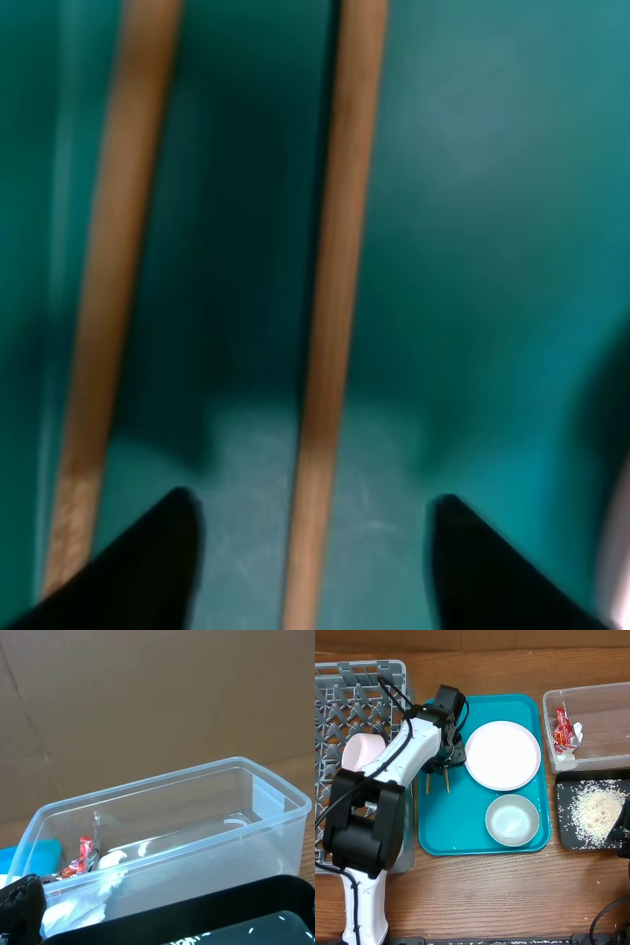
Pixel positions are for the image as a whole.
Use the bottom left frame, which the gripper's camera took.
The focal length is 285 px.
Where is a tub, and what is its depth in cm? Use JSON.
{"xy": [163, 821], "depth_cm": 45.6}
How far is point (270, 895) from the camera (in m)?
0.284
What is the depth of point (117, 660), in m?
0.520
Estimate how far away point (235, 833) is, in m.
0.273
